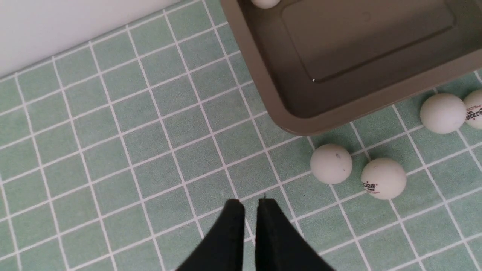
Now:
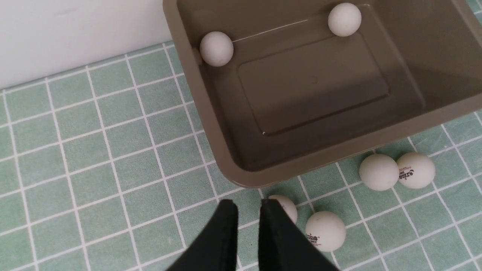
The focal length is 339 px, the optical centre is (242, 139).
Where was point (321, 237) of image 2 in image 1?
[379, 185]
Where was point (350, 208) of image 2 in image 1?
[409, 155]
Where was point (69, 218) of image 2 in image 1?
[126, 176]
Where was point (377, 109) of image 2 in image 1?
[440, 44]
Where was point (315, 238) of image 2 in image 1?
[373, 185]
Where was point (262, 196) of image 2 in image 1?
[312, 147]
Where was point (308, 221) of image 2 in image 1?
[364, 170]
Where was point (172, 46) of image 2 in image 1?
out of view
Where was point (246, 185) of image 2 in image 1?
[299, 132]
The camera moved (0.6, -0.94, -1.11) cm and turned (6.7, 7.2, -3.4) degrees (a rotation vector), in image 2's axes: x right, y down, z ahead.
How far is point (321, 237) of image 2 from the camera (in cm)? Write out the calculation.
In image 1: (379, 185)
Lens distortion: small
Without the rotation = (379, 185) rotated by (-6.7, -7.2, 3.4) degrees = (330, 230)
Shift in x = 330 − 321 = 9 px, too small to triangulate
Estimated depth ≈ 33.4 cm
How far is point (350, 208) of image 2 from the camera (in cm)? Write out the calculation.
In image 1: (409, 155)
Lens distortion: small
Without the rotation = (409, 155) rotated by (-6.7, -7.2, 3.4) degrees = (358, 202)
Shift in x = 358 − 350 = 8 px, too small to triangulate
Estimated depth ≈ 38.0 cm
